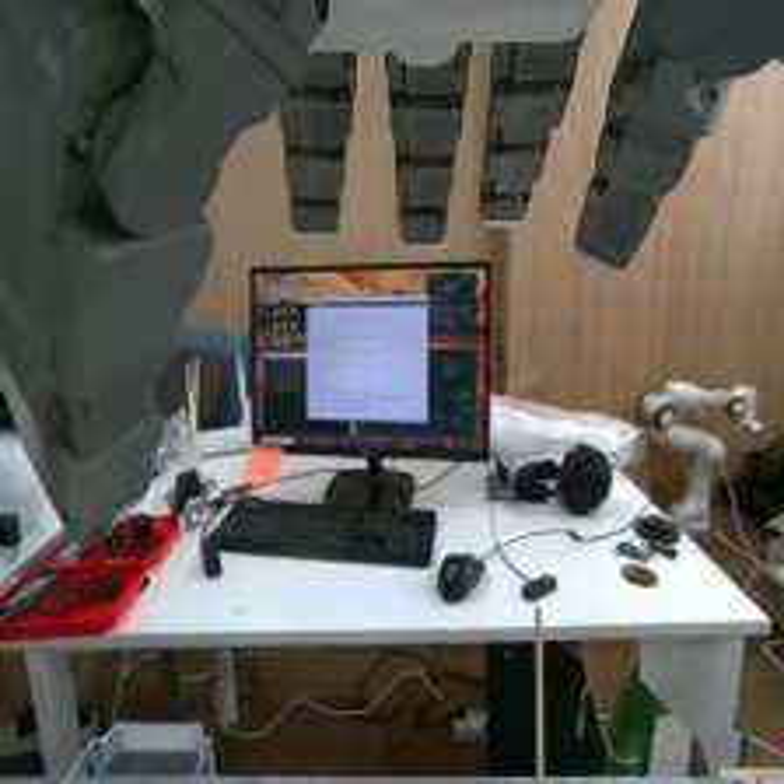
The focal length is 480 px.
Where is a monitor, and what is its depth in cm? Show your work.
Position in the image: (372, 358)
Edge pixels: (253, 385), (488, 385)
Span in pixels = 488 − 253 = 235 px
Real span ≈ 52.4 cm
Depth = focal length × real span ÷ span in pixels = 480 × 52.4 ÷ 235 = 107.0 cm
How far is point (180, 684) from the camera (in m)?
1.524
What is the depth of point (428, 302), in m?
1.031
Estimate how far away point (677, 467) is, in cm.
268.7
